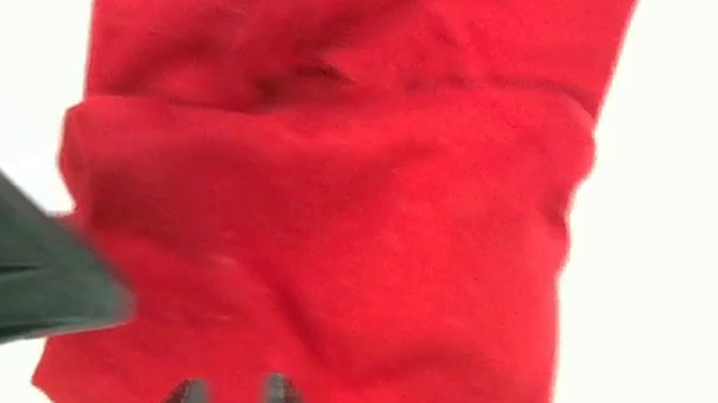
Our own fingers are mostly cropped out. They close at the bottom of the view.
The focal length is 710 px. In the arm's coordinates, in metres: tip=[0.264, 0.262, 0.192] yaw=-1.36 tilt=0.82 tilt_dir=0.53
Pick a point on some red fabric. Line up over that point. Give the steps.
Red fabric: at (330, 134)
Spot straight below the gripper: (356, 317)
Offset right in the picture: about -0.009 m
Offset up in the picture: about 0.071 m
Picture right, in the arm's axes = (cos(yaw), sin(yaw)) = (cos(-1.36), sin(-1.36)) = (0.209, -0.978)
Picture up, in the arm's axes = (-sin(yaw), cos(yaw)) = (0.978, 0.209)
Move = offset right * picture right + offset up * picture up = -0.009 * (0.209, -0.978) + 0.071 * (0.978, 0.209) = (0.068, 0.024) m
New position = tip + move = (0.264, 0.262) + (0.068, 0.024) = (0.332, 0.286) m
Distance to move = sqrt(0.068^2 + 0.024^2) = 0.072 m
Lined up already (within 0.02 m)? 0.072 >= 0.02, so no
